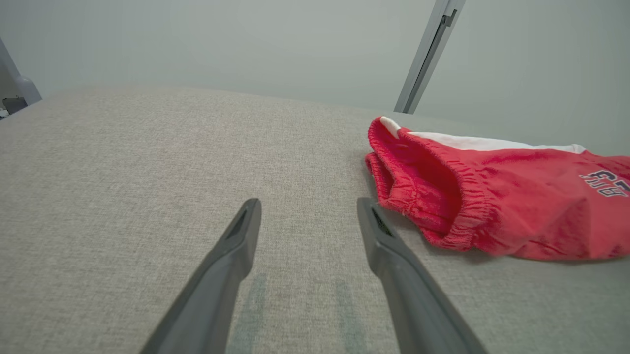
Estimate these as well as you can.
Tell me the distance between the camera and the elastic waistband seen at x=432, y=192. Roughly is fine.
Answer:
The depth is 171 millimeters.
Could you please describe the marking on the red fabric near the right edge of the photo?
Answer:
It is a dark, letter-like logo with a white outline.
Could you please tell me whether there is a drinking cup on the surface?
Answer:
No, there is no drinking cup on the surface.
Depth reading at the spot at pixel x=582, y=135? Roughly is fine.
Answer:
757 millimeters from the camera.
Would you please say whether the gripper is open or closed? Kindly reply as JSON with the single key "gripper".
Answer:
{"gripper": "open"}
